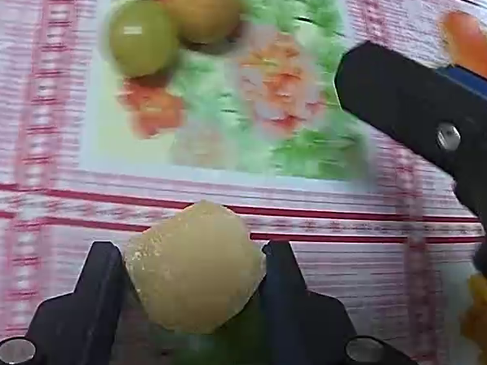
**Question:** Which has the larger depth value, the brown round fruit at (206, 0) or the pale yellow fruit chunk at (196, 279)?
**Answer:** brown round fruit

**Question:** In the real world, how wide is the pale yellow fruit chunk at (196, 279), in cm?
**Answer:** 3

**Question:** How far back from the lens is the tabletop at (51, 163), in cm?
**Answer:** 14

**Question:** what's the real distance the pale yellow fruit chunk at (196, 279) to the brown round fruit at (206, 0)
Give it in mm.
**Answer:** 83

